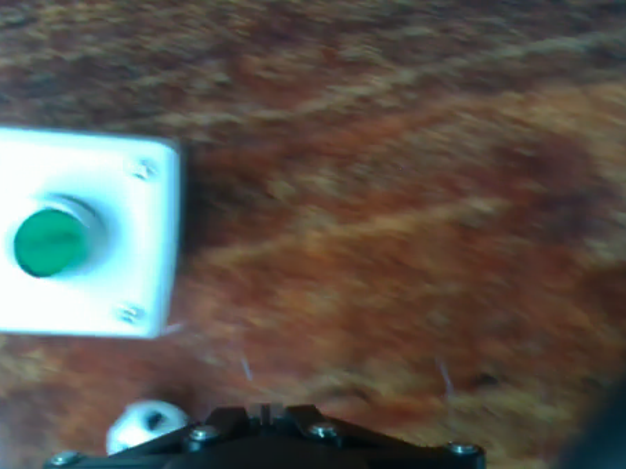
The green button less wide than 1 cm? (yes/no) No
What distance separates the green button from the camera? Approximately 20.1 cm
